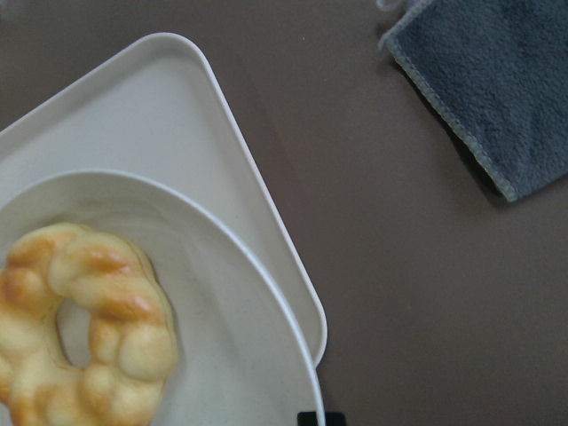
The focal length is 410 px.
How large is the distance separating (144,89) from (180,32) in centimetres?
4.3

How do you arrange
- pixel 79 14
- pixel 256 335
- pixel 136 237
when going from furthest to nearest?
pixel 79 14 → pixel 136 237 → pixel 256 335

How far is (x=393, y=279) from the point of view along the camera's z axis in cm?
23.0

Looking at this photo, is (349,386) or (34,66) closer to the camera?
(349,386)

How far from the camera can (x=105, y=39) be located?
0.892ft

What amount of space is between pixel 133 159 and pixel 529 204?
234 mm

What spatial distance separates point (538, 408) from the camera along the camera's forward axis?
214 mm

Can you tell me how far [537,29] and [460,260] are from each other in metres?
0.124

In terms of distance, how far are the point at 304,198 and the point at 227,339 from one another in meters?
0.094

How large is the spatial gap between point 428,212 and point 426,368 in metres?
0.086

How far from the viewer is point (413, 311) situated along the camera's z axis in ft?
0.747

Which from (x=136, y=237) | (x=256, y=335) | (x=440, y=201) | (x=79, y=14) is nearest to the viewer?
(x=256, y=335)

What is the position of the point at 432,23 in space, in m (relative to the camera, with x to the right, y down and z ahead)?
(0.078, -0.099, 0.216)

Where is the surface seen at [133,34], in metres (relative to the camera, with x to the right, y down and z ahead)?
(-0.099, -0.116, 0.267)

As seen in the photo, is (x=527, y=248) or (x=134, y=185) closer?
(x=134, y=185)

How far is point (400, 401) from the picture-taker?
230mm

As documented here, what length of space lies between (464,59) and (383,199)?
84mm

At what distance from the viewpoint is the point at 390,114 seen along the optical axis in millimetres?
230

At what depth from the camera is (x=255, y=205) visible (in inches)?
9.72

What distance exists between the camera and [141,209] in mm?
190

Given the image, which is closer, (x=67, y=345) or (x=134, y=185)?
(x=134, y=185)

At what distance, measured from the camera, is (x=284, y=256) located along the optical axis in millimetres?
242

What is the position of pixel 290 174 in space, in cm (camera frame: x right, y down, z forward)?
(0.3, -2.2, 24.3)
